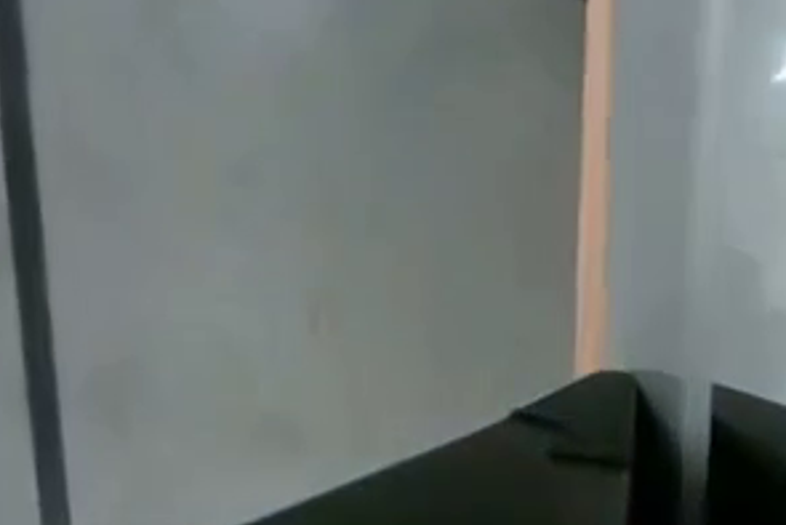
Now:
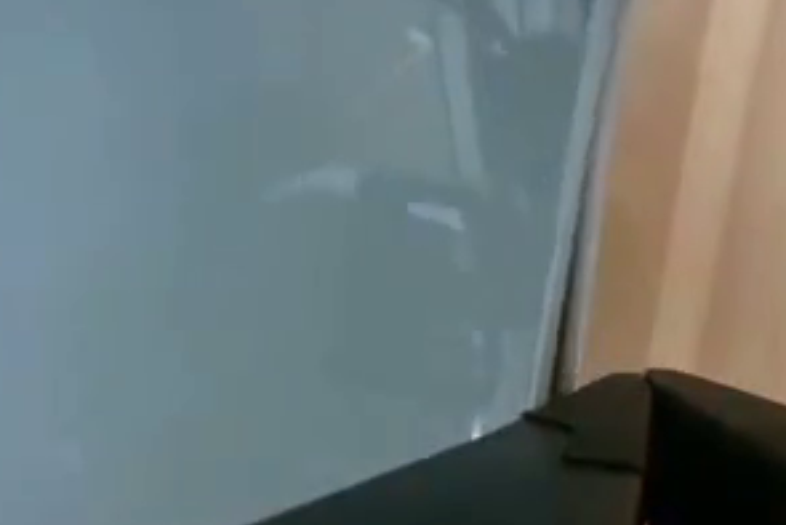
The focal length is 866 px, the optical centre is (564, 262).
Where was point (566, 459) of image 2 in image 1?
on the gripper
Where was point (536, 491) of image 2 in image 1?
on the gripper
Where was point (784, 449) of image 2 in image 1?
on the gripper
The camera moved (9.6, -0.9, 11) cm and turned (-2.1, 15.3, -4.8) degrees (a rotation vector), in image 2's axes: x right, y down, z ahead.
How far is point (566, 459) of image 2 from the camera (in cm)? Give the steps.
In image 1: it moves with the camera, so can't triangulate
Depth: about 6.3 cm
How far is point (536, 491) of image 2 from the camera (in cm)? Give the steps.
In image 1: it moves with the camera, so can't triangulate
Depth: about 5.5 cm
